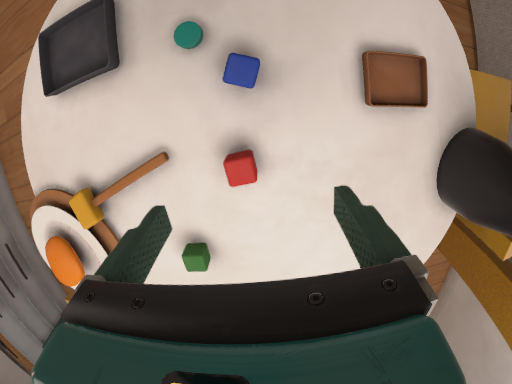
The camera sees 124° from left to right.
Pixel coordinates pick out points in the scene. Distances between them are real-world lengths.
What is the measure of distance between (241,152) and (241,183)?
0.164 feet

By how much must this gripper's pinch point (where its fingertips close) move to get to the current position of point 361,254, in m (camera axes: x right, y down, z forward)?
(0.055, 0.018, -0.051)

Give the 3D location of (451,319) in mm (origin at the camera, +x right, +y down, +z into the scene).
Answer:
(1693, 1104, 1348)

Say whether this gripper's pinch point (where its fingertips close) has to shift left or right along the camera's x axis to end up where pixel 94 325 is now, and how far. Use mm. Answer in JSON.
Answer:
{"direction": "left", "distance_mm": 42}

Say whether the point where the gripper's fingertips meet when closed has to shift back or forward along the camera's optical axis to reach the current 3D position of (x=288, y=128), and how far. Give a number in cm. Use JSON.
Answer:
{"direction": "forward", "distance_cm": 21.6}

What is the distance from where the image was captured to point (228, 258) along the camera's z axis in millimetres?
481

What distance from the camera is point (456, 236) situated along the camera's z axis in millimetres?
1129

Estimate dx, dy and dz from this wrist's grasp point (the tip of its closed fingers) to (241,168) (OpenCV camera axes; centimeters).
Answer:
(-1.6, -4.6, 19.7)

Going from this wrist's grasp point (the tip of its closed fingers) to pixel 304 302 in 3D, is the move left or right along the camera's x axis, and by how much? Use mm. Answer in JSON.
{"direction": "right", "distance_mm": 17}

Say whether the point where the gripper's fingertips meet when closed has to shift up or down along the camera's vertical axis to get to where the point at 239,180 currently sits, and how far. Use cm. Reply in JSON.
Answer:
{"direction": "up", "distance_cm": 2.9}

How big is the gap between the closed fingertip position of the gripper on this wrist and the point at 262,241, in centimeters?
32.0

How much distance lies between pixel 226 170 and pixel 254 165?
0.043m

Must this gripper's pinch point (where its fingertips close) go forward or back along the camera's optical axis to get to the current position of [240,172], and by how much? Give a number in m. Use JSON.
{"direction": "forward", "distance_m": 0.199}

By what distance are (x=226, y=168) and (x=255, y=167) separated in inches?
1.83

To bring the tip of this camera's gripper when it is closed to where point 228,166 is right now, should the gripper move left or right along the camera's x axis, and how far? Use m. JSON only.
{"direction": "left", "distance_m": 0.036}

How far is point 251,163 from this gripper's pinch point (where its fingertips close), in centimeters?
20.1

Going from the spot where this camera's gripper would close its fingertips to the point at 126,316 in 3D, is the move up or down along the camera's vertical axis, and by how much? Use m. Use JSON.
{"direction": "down", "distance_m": 0.024}

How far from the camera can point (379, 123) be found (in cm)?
35.7

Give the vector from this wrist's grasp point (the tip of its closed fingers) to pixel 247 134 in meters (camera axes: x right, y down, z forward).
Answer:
(-0.009, -0.104, 0.222)

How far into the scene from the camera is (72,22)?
27.0cm
